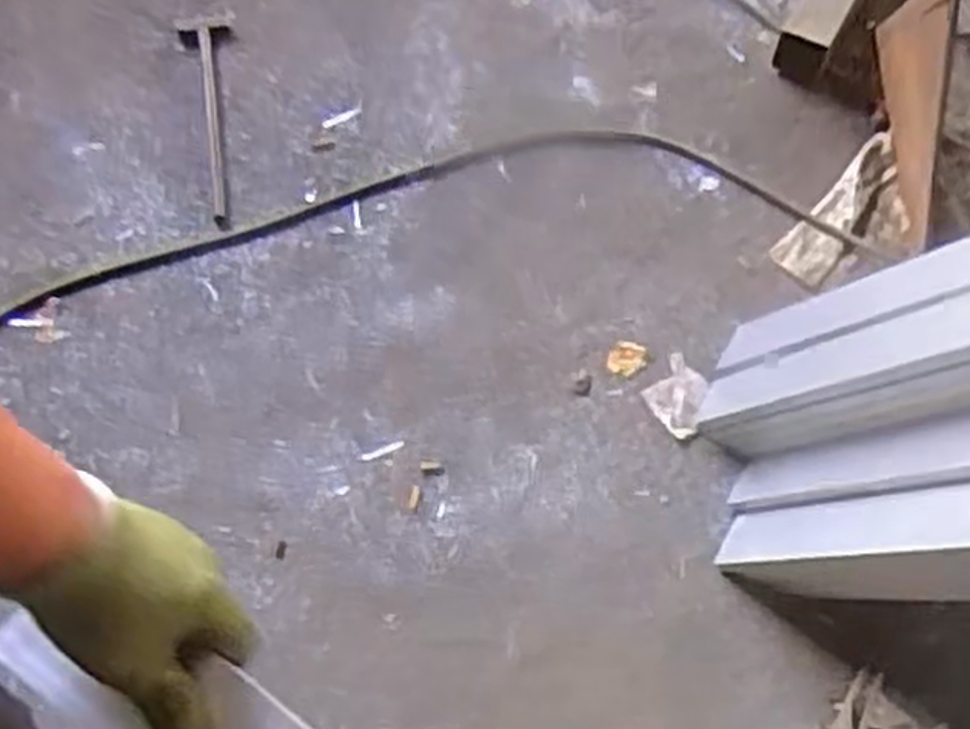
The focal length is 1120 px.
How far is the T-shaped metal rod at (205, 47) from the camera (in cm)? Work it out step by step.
Edges: (219, 15), (219, 229)
Actual size ≈ 32.5 cm
Size in pixels = 229 - 15 = 214 px
Depth = focal length · actual size / size in pixels = 1120 · 32.5 / 214 = 170.1 cm
